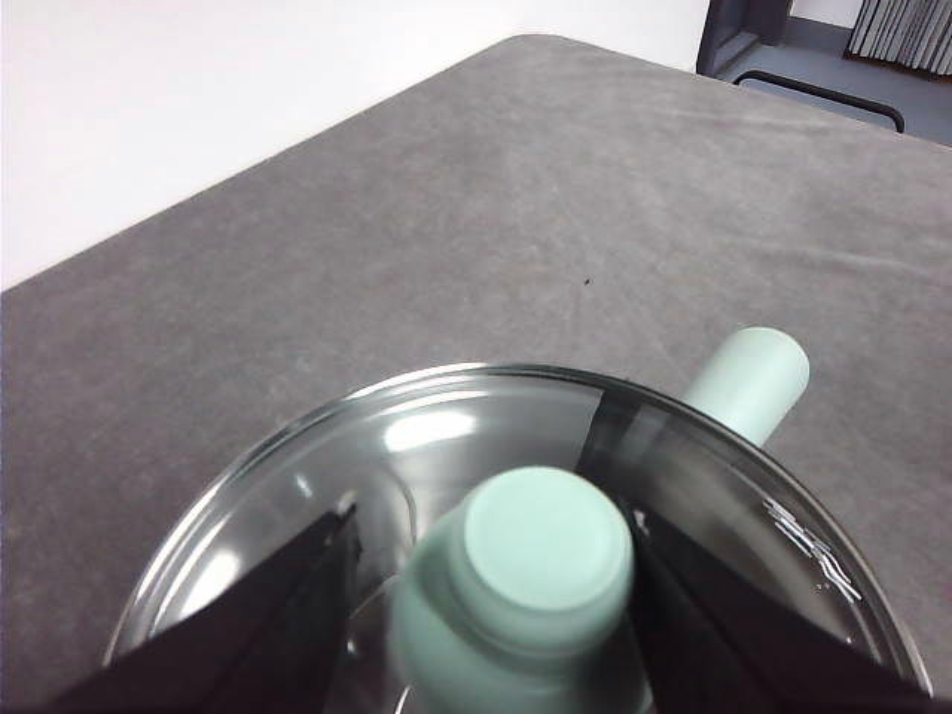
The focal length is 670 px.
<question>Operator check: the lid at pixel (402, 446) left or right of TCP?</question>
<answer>Left for the lid at pixel (402, 446).</answer>
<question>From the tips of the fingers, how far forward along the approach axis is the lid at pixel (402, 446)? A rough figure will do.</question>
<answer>About 0.06 metres.</answer>
